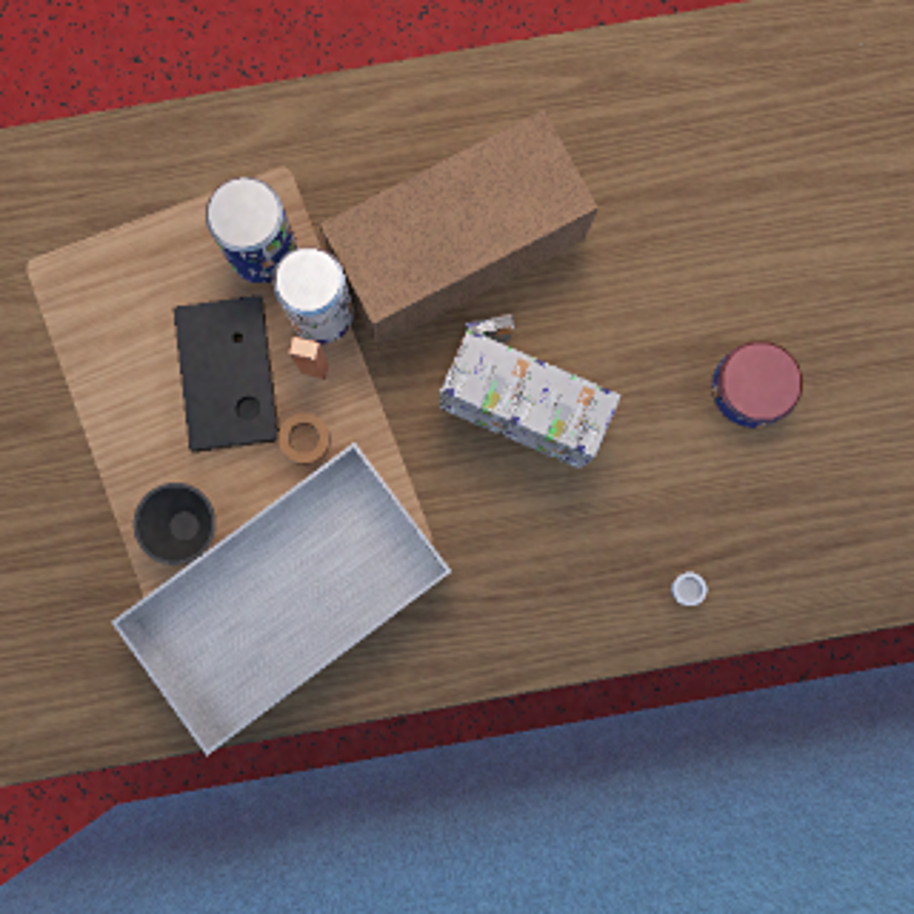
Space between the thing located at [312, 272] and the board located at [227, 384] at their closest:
2.6 cm
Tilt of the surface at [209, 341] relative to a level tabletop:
0°
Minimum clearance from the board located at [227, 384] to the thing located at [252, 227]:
1.6 cm
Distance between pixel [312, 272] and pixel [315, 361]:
8.3 cm
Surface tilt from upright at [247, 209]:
90°
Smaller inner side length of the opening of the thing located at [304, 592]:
14.9 cm
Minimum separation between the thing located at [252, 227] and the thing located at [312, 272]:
2.3 cm
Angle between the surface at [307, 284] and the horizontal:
0°
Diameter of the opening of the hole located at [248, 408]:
2.5 cm
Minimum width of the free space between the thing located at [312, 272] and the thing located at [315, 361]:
1.7 cm
